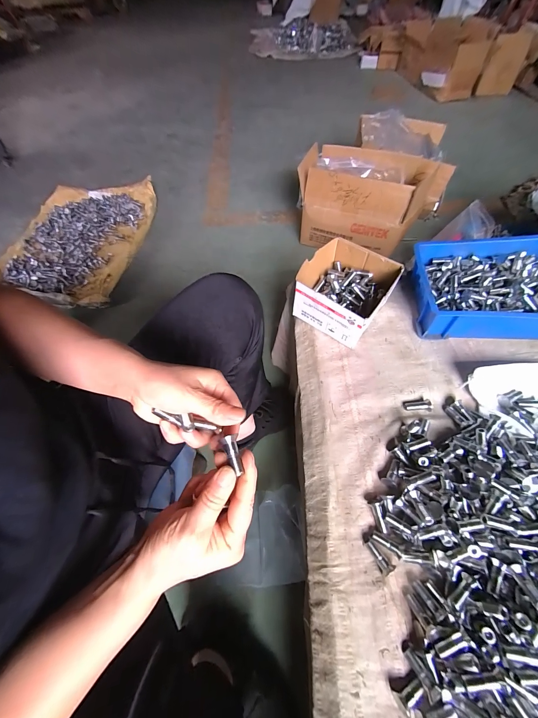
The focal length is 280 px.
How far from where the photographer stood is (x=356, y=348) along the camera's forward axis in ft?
1.558

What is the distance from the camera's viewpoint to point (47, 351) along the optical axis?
269mm

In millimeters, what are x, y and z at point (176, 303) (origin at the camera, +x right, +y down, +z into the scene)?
(-131, -79, 394)

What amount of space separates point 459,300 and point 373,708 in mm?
526

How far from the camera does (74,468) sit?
0.943 ft

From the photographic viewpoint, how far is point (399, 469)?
14.31 inches

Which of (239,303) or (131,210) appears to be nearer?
(239,303)

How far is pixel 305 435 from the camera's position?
413 millimetres

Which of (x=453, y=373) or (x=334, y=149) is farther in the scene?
(x=334, y=149)

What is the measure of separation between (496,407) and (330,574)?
0.345m

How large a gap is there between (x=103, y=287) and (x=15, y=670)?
99.2 centimetres

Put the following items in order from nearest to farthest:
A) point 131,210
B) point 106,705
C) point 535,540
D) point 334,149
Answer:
1. point 106,705
2. point 535,540
3. point 334,149
4. point 131,210

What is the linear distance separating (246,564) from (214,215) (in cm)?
130.1

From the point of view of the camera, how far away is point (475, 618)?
284 millimetres

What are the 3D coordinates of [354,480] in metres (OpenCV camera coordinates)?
(0.113, 0.160, 0.366)

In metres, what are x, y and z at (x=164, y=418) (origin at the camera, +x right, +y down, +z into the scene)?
(-0.099, 0.057, 0.269)

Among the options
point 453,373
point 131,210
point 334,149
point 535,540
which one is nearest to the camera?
point 535,540

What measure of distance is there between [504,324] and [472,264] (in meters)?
0.130

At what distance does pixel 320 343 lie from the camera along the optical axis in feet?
1.572

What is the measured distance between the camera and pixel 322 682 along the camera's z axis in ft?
0.955

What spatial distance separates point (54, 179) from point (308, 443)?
6.928 feet

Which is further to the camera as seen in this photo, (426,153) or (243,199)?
(243,199)

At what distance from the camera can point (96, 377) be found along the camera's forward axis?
0.269 m
